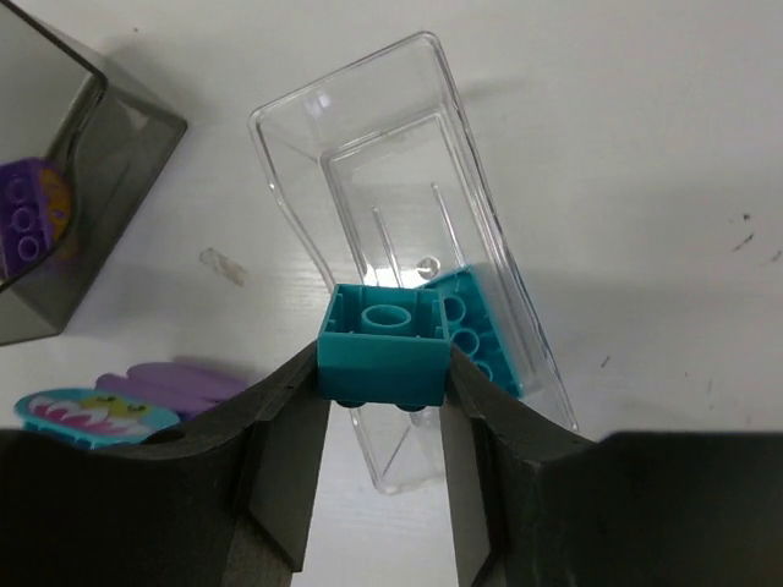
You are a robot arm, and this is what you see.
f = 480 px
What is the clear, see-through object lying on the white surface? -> It is a transparent plastic container with an open top.
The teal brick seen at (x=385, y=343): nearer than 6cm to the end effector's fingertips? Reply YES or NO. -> YES.
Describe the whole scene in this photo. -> A dark two-fingered gripper holds a teal toy brick above a clear plastic container on a white surface. Another teal brick sits in the container, and a grey, see-through bin at the upper left holds a purple piece. More purple and teal pieces, one with a colourful printed design, lie at the lower left.
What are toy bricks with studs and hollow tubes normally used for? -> Building things by snapping them together
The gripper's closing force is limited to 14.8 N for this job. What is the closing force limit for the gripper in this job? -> The gripper's closing force is limited to 14.8 N.
